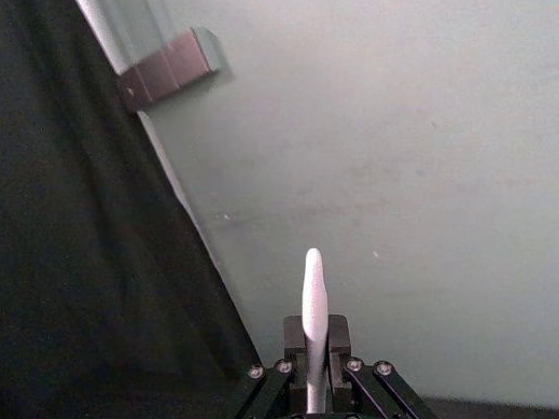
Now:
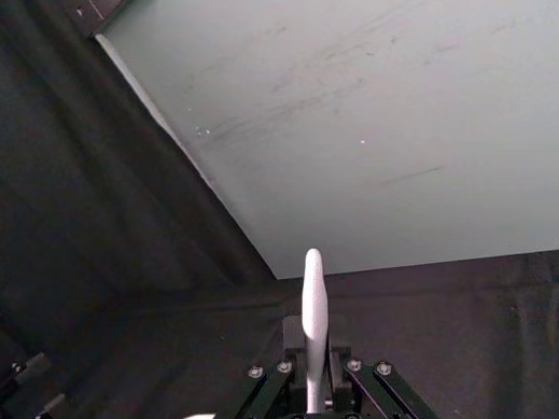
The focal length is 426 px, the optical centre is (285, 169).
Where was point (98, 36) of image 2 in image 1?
[141, 113]
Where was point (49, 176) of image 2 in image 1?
[66, 237]
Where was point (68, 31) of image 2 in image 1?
[115, 105]
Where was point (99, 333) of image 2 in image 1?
[87, 410]
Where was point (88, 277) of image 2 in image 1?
[81, 344]
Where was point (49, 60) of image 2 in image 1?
[91, 128]
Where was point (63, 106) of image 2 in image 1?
[94, 171]
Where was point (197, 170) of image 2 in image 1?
[207, 251]
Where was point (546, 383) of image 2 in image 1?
out of view
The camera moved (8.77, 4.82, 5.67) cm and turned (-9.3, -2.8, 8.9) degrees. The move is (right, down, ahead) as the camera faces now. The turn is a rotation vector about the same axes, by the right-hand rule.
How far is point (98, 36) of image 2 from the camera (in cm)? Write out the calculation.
Same point in image 1: (141, 113)
Lens distortion: small
Without the rotation = (141, 113) rotated by (9.3, 2.8, -8.9) degrees = (147, 64)
Disparity in x = 147 - 98 = 49 px
Pixels from centre = 147 - 285 = -138 px
Depth = (focal length * move right - pixels from centre * move ahead) / disparity = (426 * 8.77 - (-138) * 5.67) / 49 = (3736.02 - (-782.46)) / 49 = 4518.48 / 49 = 92.2 cm
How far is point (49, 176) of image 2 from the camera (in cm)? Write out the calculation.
Same point in image 1: (66, 237)
Lens distortion: small
Without the rotation = (66, 237) rotated by (9.3, 2.8, -8.9) degrees = (103, 197)
Disparity in x = 103 - 49 = 54 px
Pixels from centre = 103 - 285 = -182 px
Depth = (focal length * move right - pixels from centre * move ahead) / disparity = (426 * 8.77 - (-182) * 5.67) / 54 = (3736.02 - (-1031.94)) / 54 = 4767.96 / 54 = 88.3 cm
